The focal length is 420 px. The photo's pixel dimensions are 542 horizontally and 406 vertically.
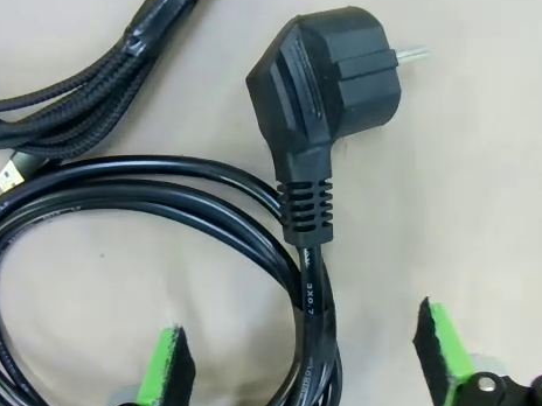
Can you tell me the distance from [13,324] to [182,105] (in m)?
0.127

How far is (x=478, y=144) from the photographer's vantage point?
14.7 centimetres

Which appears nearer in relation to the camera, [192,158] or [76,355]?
[192,158]

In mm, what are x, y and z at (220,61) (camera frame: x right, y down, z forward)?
(-16, -48, 137)

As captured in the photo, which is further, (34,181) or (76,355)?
(76,355)

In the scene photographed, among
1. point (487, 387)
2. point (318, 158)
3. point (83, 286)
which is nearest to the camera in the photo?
point (487, 387)

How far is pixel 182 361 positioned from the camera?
13.1 centimetres

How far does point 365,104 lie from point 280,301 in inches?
3.41

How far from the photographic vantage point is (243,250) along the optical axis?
145 millimetres

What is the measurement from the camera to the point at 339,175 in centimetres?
14.9

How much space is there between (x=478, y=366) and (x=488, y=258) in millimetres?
71

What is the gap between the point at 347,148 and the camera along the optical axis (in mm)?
147

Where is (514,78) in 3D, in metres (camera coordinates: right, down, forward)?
(0.094, -0.049, 0.140)

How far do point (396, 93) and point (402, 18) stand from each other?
4.3cm

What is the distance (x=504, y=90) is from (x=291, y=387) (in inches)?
5.37

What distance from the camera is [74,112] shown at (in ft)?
0.410

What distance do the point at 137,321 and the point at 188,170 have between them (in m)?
0.070

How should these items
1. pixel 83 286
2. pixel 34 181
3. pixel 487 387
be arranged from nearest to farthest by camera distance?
pixel 487 387 → pixel 34 181 → pixel 83 286

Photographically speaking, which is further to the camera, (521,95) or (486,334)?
(486,334)

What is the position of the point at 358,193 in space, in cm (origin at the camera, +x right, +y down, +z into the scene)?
(3.2, -0.4, 15.1)

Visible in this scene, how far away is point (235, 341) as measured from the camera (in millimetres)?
168

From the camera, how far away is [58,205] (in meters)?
0.140

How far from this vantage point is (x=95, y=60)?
0.134 metres
